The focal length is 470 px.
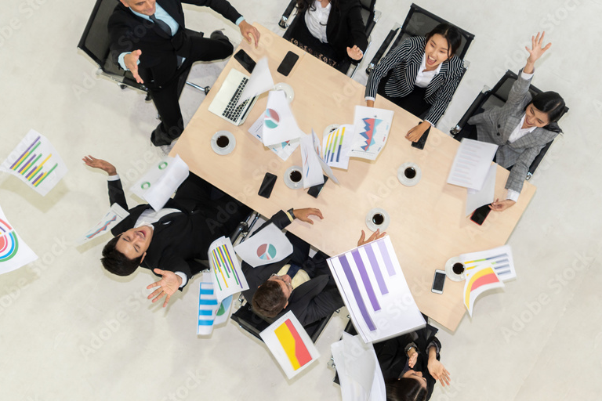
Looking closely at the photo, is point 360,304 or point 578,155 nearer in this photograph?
point 360,304

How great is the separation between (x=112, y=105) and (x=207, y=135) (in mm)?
1182

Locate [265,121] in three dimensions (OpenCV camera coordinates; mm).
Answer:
(-175, -393, 2348)

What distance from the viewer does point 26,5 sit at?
3338mm

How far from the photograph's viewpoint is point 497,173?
97.5 inches

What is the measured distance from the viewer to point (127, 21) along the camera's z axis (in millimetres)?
2421

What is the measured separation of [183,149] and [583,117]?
8.77 feet

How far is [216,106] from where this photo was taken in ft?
8.16

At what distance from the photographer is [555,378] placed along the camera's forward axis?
312 cm

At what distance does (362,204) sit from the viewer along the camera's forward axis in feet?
8.11

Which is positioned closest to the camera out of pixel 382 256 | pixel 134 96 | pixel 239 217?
pixel 382 256

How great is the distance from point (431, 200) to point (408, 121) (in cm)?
44

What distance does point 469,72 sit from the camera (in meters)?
3.24

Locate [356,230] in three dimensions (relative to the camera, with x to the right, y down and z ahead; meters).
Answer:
(0.29, 0.16, 2.48)

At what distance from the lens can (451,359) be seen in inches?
124

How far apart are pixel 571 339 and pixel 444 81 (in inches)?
77.5

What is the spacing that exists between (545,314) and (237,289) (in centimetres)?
211

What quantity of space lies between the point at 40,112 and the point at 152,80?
1.08 meters

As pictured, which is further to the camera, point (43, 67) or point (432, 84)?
point (43, 67)

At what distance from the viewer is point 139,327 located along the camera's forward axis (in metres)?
3.24

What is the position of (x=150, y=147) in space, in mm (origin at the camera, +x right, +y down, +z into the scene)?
(-1032, -366, 3291)

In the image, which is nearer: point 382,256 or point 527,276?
point 382,256

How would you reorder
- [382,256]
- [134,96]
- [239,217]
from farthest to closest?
[134,96]
[239,217]
[382,256]
